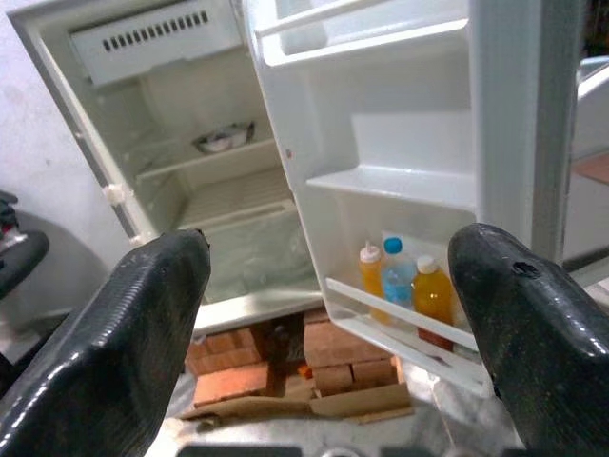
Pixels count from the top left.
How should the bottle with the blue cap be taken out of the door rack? Grip it gently and lift it straight up
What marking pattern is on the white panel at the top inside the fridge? A row of dark slots
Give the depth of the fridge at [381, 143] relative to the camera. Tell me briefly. 0.59 m.
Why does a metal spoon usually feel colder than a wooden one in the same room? Metal conducts heat away from your hand faster than wood does.
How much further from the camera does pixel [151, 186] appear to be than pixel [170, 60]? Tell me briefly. Roughly 0.18 m farther from the camera.
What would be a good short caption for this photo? Open fridge, nearly empty
